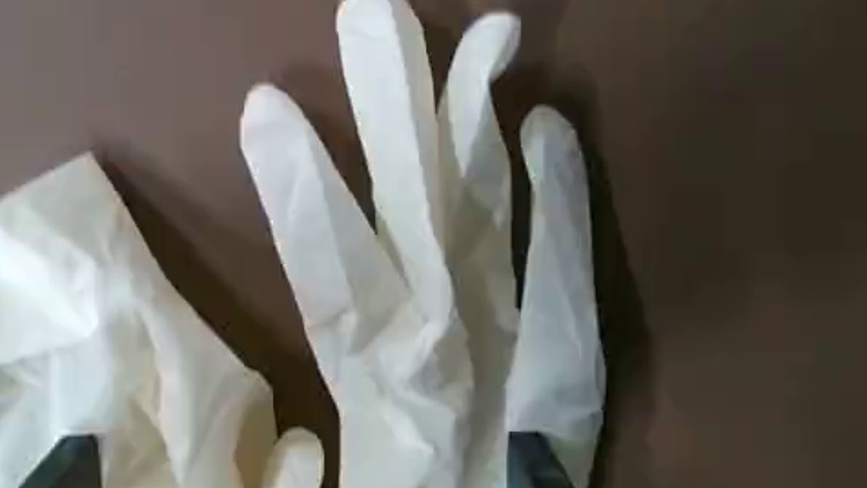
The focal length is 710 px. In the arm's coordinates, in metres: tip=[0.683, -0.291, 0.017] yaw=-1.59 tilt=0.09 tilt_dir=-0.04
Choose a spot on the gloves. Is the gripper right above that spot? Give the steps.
Gloves: pixel (365, 376)
Where the gripper would land: (309, 441)
Error right in the image ≈ 0.012 m
Error up in the image ≈ 0.018 m
Image right, in the arm's axes = (cos(yaw), sin(yaw)) = (cos(-1.59), sin(-1.59)) = (-0.019, -1.000)
Image up, in the arm's axes = (-sin(yaw), cos(yaw)) = (1.000, -0.019)
Move = error right · image right + error up · image up = 0.012 · (-0.019, -1.000) + 0.018 · (1.000, -0.019) = (0.018, -0.012) m
New position = tip + move = (0.683, -0.291) + (0.018, -0.012) = (0.701, -0.303) m
Length of the move = √(0.018² + (-0.012)²) = 0.022 m
Lined up (within 0.02 m)? 0.022 ≥ 0.02, so no
